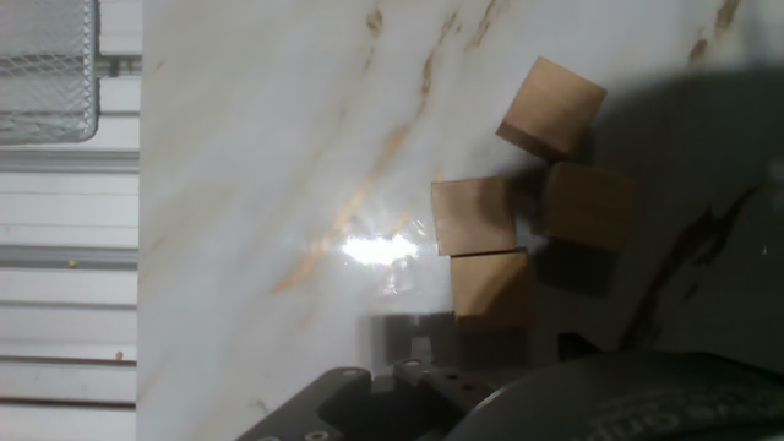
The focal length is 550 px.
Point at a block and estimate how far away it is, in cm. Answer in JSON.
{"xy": [472, 210], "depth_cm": 21.9}
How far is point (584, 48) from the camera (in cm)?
24.4
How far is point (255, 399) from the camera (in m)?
0.252
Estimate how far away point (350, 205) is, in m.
0.250
